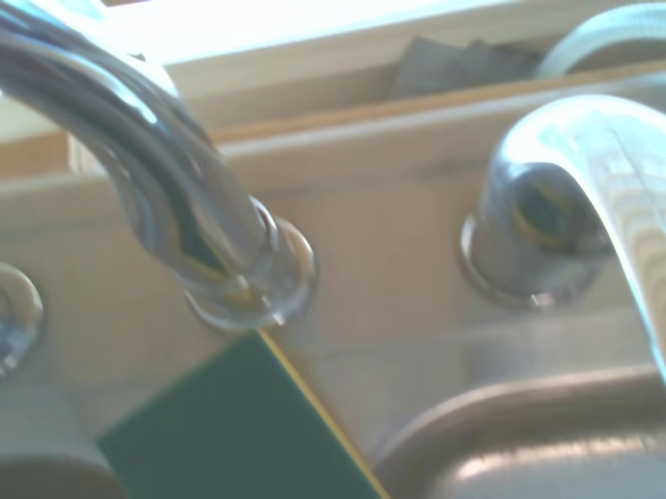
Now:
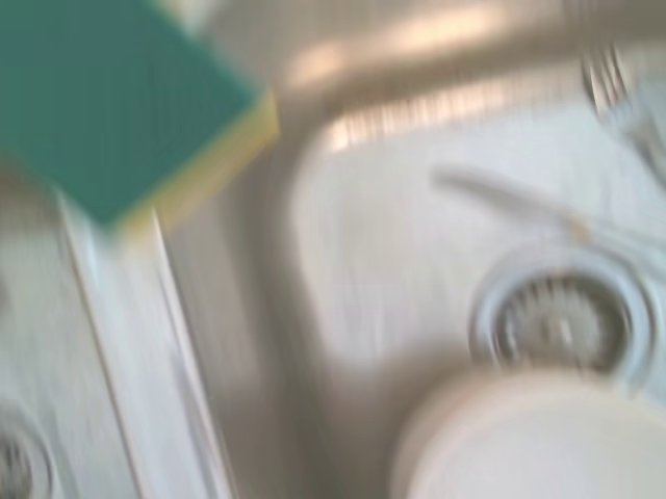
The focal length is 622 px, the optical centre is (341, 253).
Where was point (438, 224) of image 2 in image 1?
out of view
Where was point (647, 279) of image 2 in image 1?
out of view
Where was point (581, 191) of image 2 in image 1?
out of view
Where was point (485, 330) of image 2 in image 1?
out of view
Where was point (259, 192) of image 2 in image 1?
out of view
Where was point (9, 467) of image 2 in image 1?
out of view
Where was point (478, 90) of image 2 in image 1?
[609, 438]
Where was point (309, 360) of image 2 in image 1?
out of view
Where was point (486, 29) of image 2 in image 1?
[618, 378]
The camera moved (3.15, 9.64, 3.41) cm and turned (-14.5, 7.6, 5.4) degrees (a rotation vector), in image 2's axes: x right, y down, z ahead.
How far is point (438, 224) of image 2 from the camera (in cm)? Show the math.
Same point in image 1: out of view, so can't triangulate
Depth by eye ≈ 38.5 cm
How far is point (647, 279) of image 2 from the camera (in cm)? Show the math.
Same point in image 1: out of view, so can't triangulate
Depth by eye ≈ 39.3 cm
